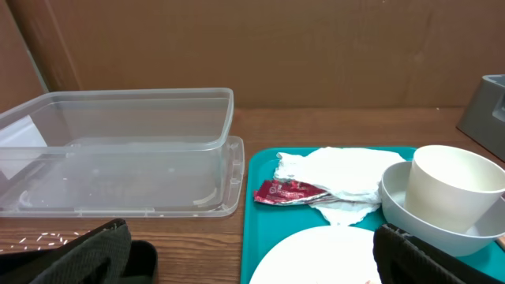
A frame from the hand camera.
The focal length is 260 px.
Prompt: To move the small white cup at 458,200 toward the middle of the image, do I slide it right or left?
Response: Left.

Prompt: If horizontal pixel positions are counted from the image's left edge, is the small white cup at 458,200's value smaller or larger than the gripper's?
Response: Larger.

